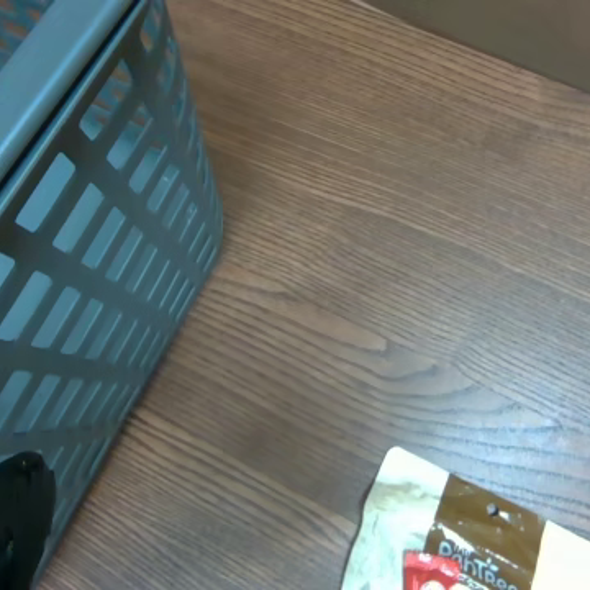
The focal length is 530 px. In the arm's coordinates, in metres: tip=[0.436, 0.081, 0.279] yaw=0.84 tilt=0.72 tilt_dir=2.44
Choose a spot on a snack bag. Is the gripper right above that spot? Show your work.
Snack bag: at (431, 515)
Where the gripper would land: (337, 453)
Gap right in the picture ≈ 0.063 m
Gap up in the picture ≈ -0.039 m
Picture right, in the arm's axes = (cos(yaw), sin(yaw)) = (cos(0.84), sin(0.84)) = (0.667, 0.745)
Picture up, in the arm's axes = (-sin(yaw), cos(yaw)) = (-0.745, 0.667)
Move = gap right * picture right + gap up * picture up = 0.063 * (0.667, 0.745) + (-0.039) * (-0.745, 0.667) = (0.071, 0.021) m
Goal = tip + move = (0.436, 0.081) + (0.071, 0.021) = (0.507, 0.102) m
Length of the move = sqrt(0.071^2 + 0.021^2) = 0.074 m
Lined up (within 0.02 m)? 0.074 >= 0.02, so no
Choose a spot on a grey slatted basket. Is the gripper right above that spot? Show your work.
Grey slatted basket: at (5, 295)
Where the gripper would land: (337, 453)
Gap right in the picture ≈ -0.107 m
Gap up in the picture ≈ 0.052 m
Picture right, in the arm's axes = (cos(yaw), sin(yaw)) = (cos(0.84), sin(0.84)) = (0.667, 0.745)
Picture up, in the arm's axes = (-sin(yaw), cos(yaw)) = (-0.745, 0.667)
Move = gap right * picture right + gap up * picture up = -0.107 * (0.667, 0.745) + 0.052 * (-0.745, 0.667) = (-0.110, -0.045) m
Goal = tip + move = (0.436, 0.081) + (-0.110, -0.045) = (0.326, 0.036) m
Length of the move = sqrt((-0.110)^2 + (-0.045)^2) = 0.119 m
Lined up (within 0.02 m)? 0.119 >= 0.02, so no
